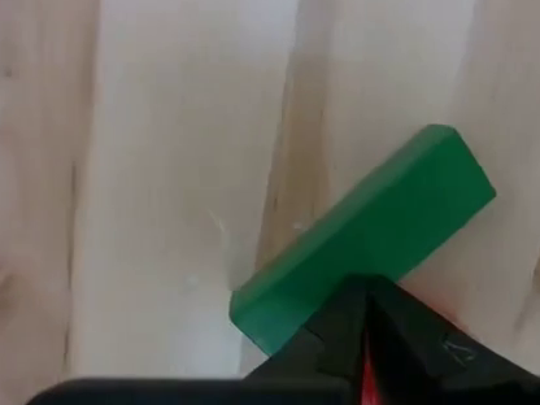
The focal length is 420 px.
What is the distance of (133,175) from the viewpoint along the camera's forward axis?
0.357ft

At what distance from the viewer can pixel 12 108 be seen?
0.10 metres

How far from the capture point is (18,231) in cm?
11.0

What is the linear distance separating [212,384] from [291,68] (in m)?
0.09

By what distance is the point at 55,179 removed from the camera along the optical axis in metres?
0.11

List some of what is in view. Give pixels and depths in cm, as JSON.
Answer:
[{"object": "green block", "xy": [361, 244], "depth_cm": 10.2}]

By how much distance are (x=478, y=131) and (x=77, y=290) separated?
116 millimetres

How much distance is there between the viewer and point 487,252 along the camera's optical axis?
0.12 m

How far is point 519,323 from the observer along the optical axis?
129mm

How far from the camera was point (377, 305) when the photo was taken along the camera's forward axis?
0.273 ft

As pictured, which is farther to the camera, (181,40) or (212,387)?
(181,40)

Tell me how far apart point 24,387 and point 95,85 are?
0.08 metres

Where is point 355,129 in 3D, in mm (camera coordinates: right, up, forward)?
(23, 19, 110)

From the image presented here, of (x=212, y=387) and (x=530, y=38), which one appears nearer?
(x=212, y=387)

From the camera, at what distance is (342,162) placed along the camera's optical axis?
11.2 cm

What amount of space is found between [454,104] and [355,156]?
31mm

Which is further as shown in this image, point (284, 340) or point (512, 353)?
point (512, 353)

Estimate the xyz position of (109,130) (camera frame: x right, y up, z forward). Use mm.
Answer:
(-37, 17, 106)
